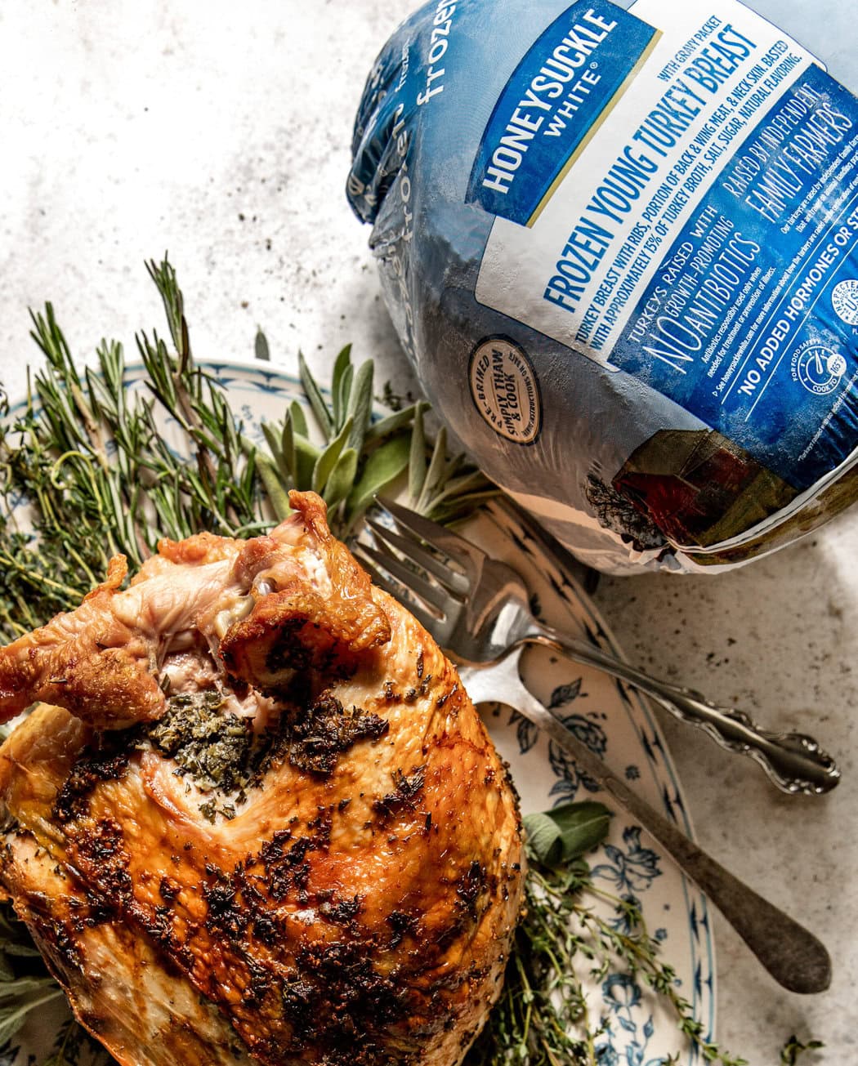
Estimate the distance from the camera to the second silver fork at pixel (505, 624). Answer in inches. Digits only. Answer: 22.4
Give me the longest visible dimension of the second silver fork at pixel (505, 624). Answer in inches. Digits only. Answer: 7.9
